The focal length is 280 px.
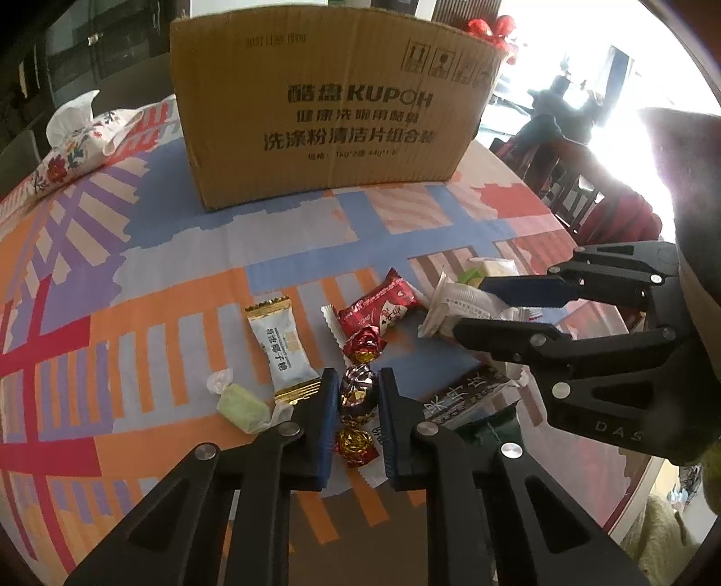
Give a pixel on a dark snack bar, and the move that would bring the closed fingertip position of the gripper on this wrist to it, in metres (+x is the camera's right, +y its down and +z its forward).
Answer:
(464,397), offset (0.055, 0.011, -0.003)

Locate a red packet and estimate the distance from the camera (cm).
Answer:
(383, 307), 14.4 cm

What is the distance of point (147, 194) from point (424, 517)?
0.325 meters

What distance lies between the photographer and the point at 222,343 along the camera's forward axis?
139 mm

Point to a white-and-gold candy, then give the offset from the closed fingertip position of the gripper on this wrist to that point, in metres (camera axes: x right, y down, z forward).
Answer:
(282, 352), offset (-0.037, -0.012, 0.003)

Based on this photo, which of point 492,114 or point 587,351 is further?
point 492,114

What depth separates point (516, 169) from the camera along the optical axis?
414 mm

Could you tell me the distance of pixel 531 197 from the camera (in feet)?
0.899

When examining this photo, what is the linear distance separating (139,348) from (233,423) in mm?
76

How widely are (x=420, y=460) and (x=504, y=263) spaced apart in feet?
0.573

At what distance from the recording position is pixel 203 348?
136 millimetres

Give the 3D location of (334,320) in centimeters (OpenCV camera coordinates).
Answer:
(-1.1, 0.7, 14.1)

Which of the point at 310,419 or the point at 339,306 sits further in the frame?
the point at 339,306

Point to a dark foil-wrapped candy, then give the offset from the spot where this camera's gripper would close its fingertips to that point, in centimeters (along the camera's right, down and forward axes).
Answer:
(357, 391), offset (0.0, 0.1, -1.8)

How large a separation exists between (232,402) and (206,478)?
0.069 metres

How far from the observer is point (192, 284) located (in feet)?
0.504

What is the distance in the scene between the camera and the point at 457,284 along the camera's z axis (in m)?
0.148

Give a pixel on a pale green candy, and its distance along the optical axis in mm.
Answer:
[241, 404], 118 mm

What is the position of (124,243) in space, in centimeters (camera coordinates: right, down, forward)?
(-18.8, -5.1, 16.1)

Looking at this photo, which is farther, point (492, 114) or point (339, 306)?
point (492, 114)

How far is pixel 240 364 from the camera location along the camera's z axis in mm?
136

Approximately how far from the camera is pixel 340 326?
0.139m

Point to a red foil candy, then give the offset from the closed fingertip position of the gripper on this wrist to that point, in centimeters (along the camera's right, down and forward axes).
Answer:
(363, 345), offset (0.3, -1.6, -0.1)
